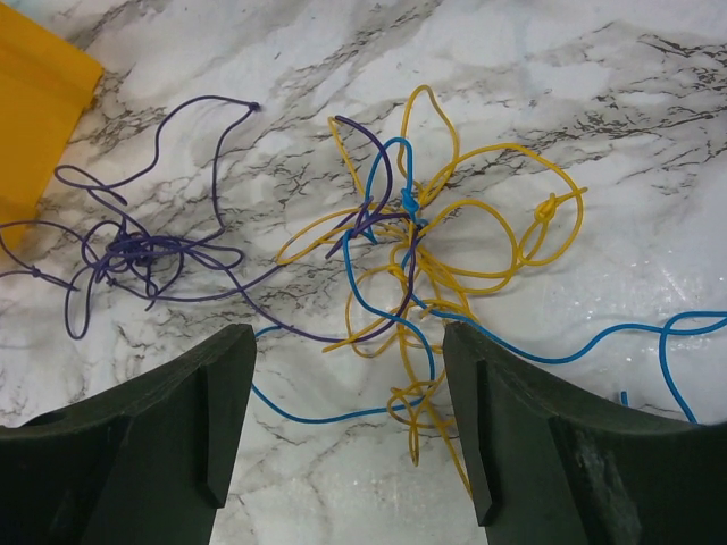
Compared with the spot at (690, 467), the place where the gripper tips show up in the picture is higher.
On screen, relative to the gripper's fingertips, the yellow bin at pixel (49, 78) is higher.
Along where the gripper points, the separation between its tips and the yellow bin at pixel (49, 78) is 19.1 cm.
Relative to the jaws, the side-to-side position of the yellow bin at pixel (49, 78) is 19.0 cm left.
